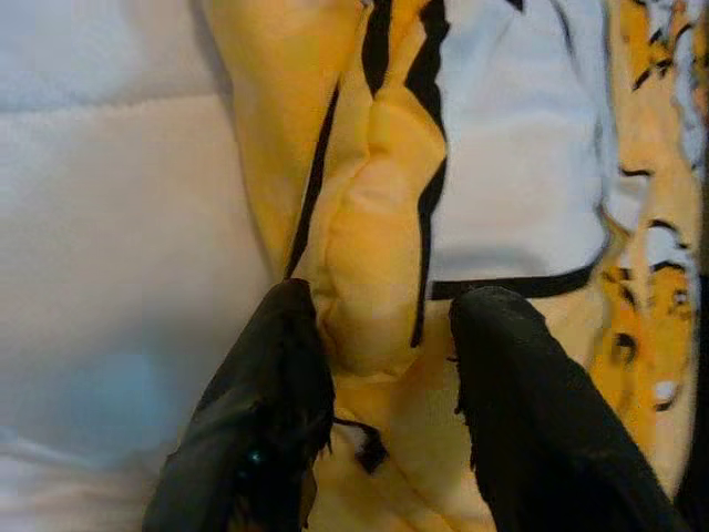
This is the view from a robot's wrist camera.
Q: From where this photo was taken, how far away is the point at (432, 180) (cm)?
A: 9.4
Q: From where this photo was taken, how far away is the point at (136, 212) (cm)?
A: 12.3
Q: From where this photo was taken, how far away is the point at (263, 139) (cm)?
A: 12.1
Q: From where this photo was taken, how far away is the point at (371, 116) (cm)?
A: 9.1
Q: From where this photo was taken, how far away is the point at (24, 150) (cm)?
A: 11.0
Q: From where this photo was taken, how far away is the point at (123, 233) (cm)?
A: 12.2
